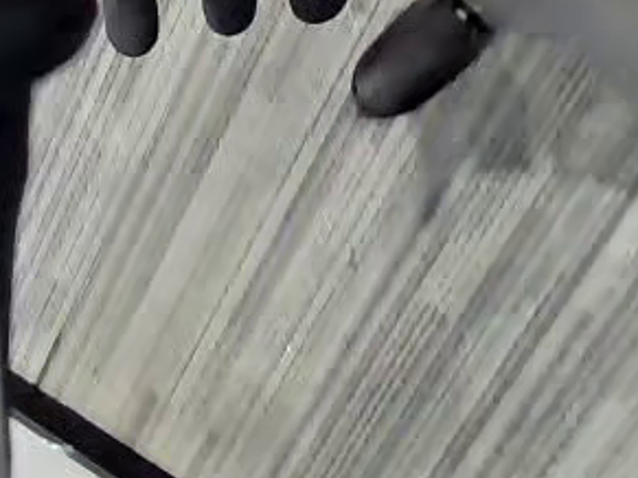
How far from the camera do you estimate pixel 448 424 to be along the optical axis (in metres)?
0.67

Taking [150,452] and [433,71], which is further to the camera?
[150,452]

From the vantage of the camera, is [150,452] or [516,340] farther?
[150,452]

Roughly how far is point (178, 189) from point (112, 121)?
0.10 meters

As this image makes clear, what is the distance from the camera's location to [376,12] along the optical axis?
0.59m

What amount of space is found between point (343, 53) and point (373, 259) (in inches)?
7.45

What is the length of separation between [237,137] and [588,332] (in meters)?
0.34

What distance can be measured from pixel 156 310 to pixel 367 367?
0.21 m

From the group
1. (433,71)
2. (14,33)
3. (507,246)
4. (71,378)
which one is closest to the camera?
(14,33)

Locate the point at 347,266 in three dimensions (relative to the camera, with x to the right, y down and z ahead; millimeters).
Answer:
(24, 24, 646)

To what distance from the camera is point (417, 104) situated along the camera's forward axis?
0.58 metres

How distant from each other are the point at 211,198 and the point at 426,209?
195mm

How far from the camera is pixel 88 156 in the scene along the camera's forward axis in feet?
2.14

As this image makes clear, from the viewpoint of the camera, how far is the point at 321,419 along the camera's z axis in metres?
0.69

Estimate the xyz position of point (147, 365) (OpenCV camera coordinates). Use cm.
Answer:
(-17.8, 13.4, 69.8)

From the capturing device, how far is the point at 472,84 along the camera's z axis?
597mm

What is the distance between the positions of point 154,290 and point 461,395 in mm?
299

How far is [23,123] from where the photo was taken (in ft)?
0.19

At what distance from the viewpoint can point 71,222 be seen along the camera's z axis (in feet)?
2.21

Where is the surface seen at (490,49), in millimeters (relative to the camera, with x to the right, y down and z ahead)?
(139, -160, 589)

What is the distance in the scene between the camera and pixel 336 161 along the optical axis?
24.57 inches

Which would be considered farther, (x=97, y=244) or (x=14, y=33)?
(x=97, y=244)

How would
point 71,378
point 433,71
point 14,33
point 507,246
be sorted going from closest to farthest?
1. point 14,33
2. point 433,71
3. point 507,246
4. point 71,378
